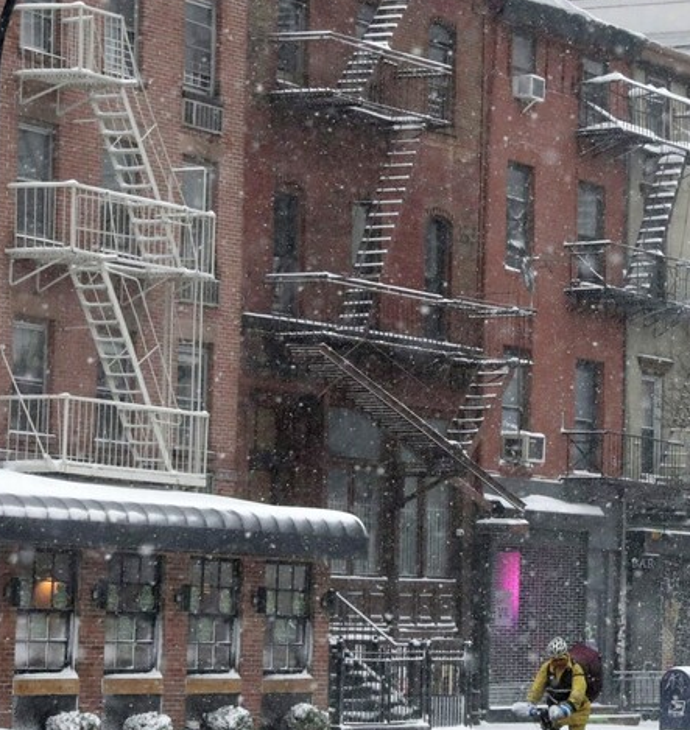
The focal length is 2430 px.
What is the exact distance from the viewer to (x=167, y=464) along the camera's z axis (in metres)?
35.6

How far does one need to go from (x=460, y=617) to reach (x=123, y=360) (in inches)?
442

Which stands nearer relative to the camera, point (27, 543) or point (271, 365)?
point (27, 543)

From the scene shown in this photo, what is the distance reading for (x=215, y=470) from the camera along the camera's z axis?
1512 inches

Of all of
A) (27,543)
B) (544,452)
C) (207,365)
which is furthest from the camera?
(544,452)

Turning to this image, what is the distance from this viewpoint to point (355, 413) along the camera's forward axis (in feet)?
139

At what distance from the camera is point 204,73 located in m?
38.8

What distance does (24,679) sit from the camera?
30.9m

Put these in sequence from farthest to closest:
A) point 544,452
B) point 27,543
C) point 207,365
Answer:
1. point 544,452
2. point 207,365
3. point 27,543

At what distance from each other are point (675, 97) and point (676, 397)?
20.5 ft

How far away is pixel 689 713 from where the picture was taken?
37.8 meters

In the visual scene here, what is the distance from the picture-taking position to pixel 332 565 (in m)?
41.9

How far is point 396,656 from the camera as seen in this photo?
4027 cm

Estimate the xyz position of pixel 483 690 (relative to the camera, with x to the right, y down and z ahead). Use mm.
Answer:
(2552, 5993, 44707)

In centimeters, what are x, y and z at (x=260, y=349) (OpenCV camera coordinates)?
(-139, -26, 4012)

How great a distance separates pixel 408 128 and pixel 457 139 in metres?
2.44

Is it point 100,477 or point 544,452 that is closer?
point 100,477

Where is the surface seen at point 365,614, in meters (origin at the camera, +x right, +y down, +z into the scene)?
(0.35, 4.32, 42.16)

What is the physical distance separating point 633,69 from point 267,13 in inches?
474

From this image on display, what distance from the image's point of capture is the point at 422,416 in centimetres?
4385

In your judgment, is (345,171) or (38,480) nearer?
(38,480)

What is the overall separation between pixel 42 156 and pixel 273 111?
5984 mm

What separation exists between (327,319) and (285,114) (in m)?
3.53
